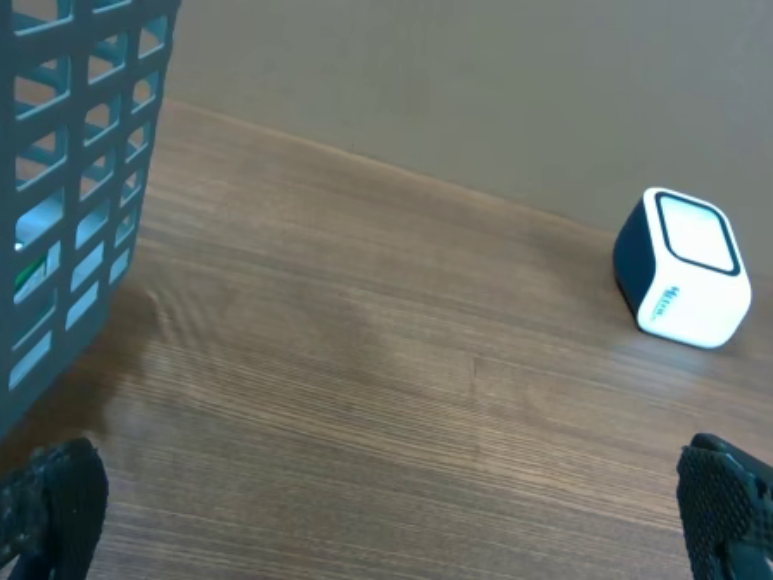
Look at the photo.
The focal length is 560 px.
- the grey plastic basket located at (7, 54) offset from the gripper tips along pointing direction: 7.8cm.
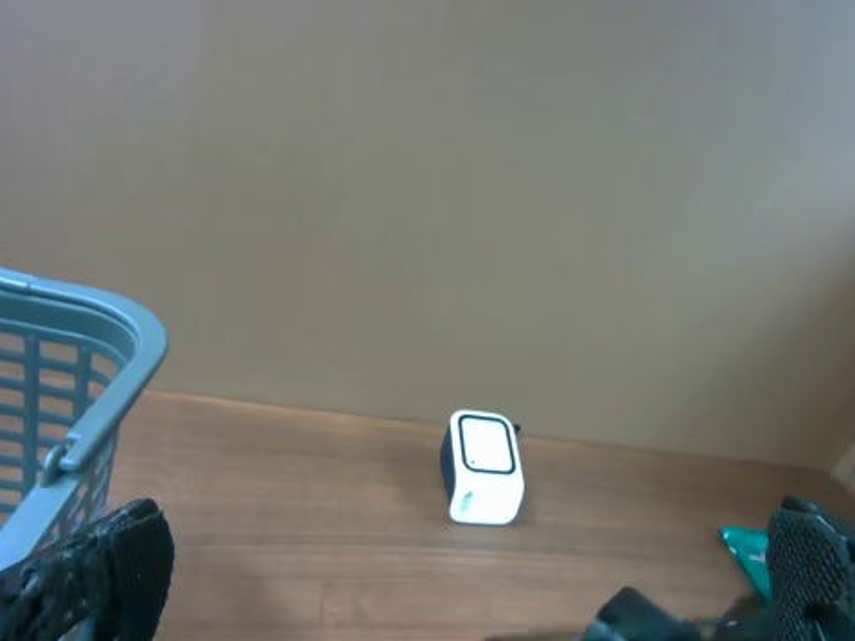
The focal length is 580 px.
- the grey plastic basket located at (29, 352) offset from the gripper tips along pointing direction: 28.9cm.
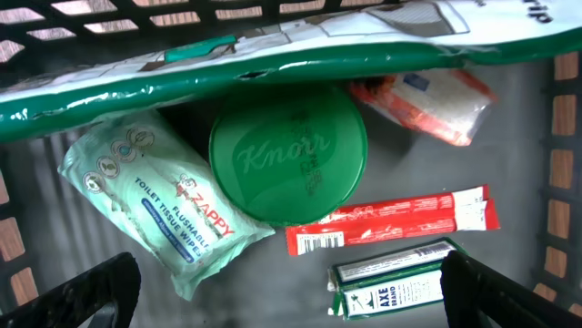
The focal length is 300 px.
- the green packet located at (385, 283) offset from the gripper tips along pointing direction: 7.3cm.
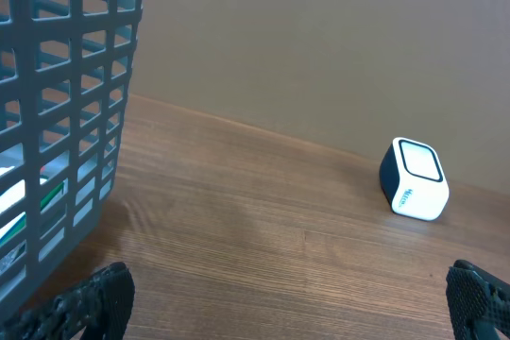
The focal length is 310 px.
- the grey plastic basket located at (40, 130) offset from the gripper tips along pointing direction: 8.1cm.
